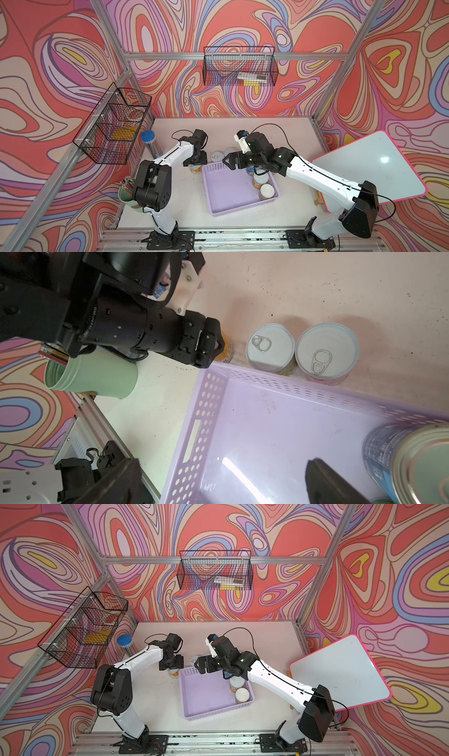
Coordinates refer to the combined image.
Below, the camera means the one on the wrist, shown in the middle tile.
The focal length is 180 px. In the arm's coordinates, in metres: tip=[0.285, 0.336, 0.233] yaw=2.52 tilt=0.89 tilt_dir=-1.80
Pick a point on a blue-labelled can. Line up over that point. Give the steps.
Blue-labelled can: at (431, 471)
Going straight down, the gripper lands at: (285, 447)
Error right in the picture ≈ 0.125 m
Error up in the picture ≈ -0.008 m
Picture right, in the arm's axes = (cos(yaw), sin(yaw)) = (cos(2.52), sin(2.52)) = (-0.813, 0.582)
Picture up, in the arm's axes = (-sin(yaw), cos(yaw)) = (-0.582, -0.813)
Move = error right × picture right + error up × picture up = 0.125 × (-0.813, 0.582) + (-0.008) × (-0.582, -0.813) = (-0.097, 0.079) m
Target = tip + move = (0.285, 0.336) + (-0.097, 0.079) = (0.188, 0.415) m
Distance to move = √((-0.097)² + 0.079²) = 0.125 m
Lined up before the move (within 0.02 m)? 0.125 ≥ 0.02, so no
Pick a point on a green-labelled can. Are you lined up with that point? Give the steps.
Green-labelled can: at (270, 348)
Going straight down, the gripper lands at: (285, 447)
Error right in the picture ≈ 0.000 m
Error up in the picture ≈ 0.136 m
Picture right, in the arm's axes = (cos(yaw), sin(yaw)) = (cos(2.52), sin(2.52)) = (-0.813, 0.582)
Picture up, in the arm's axes = (-sin(yaw), cos(yaw)) = (-0.582, -0.813)
Move = error right × picture right + error up × picture up = 0.000 × (-0.813, 0.582) + 0.136 × (-0.582, -0.813) = (-0.079, -0.111) m
Target = tip + move = (0.285, 0.336) + (-0.079, -0.111) = (0.206, 0.225) m
Distance to move = √((-0.079)² + (-0.111)²) = 0.136 m
Lined up (within 0.02 m)? 0.136 ≥ 0.02, so no
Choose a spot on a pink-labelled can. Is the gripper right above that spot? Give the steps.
Pink-labelled can: at (327, 353)
Going straight down, the gripper lands at: (285, 447)
Error right in the picture ≈ 0.075 m
Error up in the picture ≈ 0.114 m
Picture right, in the arm's axes = (cos(yaw), sin(yaw)) = (cos(2.52), sin(2.52)) = (-0.813, 0.582)
Picture up, in the arm's axes = (-sin(yaw), cos(yaw)) = (-0.582, -0.813)
Move = error right × picture right + error up × picture up = 0.075 × (-0.813, 0.582) + 0.114 × (-0.582, -0.813) = (-0.127, -0.049) m
Target = tip + move = (0.285, 0.336) + (-0.127, -0.049) = (0.158, 0.287) m
Distance to move = √((-0.127)² + (-0.049)²) = 0.136 m
Lined up (within 0.02 m)? 0.136 ≥ 0.02, so no
